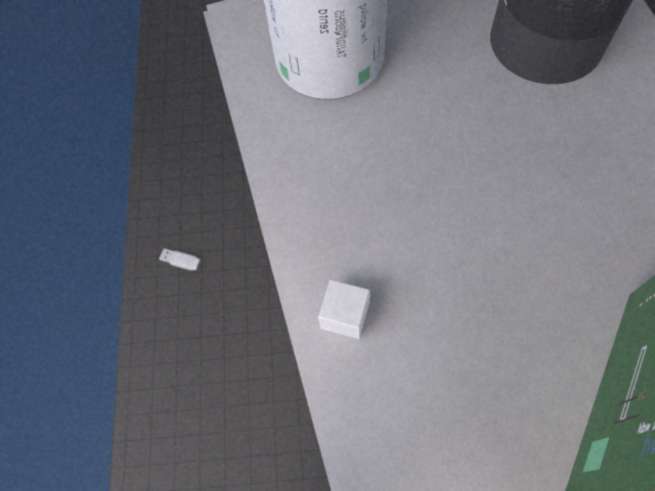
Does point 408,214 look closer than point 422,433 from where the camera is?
No

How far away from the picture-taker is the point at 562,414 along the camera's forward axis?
1.002 feet

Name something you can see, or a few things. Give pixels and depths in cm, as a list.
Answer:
- cube (344, 309): 31.1 cm
- USB stick (180, 259): 59.1 cm

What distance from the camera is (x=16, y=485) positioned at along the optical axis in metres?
1.180

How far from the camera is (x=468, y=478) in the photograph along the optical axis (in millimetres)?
295

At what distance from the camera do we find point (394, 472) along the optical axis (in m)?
0.298

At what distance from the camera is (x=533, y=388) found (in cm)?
31.1

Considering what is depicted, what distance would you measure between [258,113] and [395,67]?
3.86 inches

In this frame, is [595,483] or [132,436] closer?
[595,483]

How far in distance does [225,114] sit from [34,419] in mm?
905

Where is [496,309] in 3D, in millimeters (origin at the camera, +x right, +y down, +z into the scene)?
(94, 36, 330)

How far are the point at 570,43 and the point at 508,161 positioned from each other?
77 millimetres

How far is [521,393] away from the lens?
311 millimetres

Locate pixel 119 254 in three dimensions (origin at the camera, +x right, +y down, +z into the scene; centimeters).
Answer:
(-48.3, 2.0, 137.4)

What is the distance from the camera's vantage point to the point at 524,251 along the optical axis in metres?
0.343

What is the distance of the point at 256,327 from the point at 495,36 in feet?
1.085

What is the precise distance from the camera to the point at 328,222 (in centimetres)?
35.7
